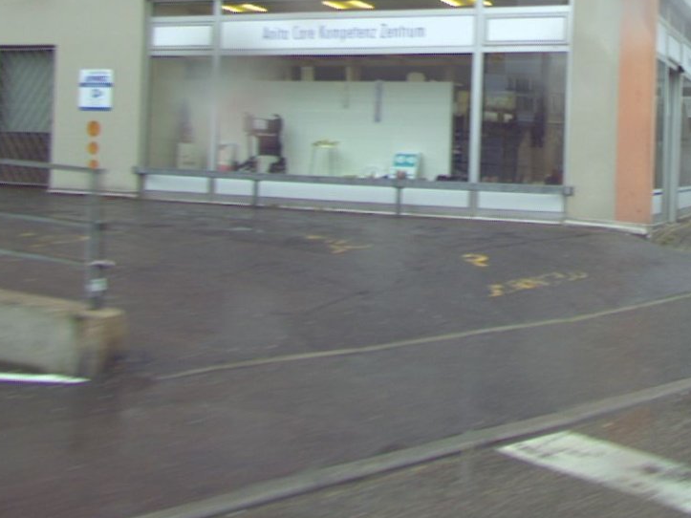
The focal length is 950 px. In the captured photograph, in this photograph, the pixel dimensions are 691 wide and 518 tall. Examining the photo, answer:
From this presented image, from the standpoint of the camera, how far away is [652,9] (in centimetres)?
1058

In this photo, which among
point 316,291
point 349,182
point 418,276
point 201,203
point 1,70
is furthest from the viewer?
point 1,70

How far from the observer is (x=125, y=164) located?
14.5 m

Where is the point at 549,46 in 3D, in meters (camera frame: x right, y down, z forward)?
(2.51, -2.51, 11.34)

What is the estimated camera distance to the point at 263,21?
13.3 metres

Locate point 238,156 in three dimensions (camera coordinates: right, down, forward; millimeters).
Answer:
(-1609, -1521, 14693)

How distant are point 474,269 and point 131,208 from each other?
5532 millimetres

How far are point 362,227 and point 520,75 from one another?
9.53 metres

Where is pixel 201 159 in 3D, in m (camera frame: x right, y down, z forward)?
(-2.17, -1.48, 14.79)

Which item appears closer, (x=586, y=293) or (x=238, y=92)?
(x=586, y=293)

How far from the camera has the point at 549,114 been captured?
12236mm

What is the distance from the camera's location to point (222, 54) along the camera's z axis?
1422cm

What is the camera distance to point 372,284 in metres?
8.33

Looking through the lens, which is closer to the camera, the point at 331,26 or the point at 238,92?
the point at 331,26

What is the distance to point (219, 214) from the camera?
11.9m

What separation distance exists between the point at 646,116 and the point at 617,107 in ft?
1.16

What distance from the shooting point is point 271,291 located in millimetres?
7956

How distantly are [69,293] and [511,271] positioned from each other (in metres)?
3.82

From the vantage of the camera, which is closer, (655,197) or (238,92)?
(655,197)

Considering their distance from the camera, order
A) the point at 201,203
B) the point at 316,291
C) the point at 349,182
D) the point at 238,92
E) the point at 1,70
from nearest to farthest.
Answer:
the point at 316,291 → the point at 349,182 → the point at 201,203 → the point at 238,92 → the point at 1,70

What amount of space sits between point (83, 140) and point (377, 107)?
181 inches

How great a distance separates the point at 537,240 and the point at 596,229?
3.85 feet

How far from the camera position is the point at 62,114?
1500 cm
